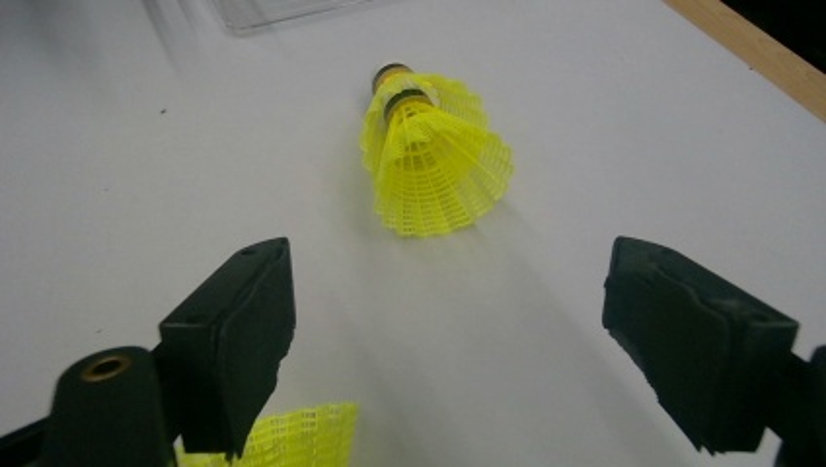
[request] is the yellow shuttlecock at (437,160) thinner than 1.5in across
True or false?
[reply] False.
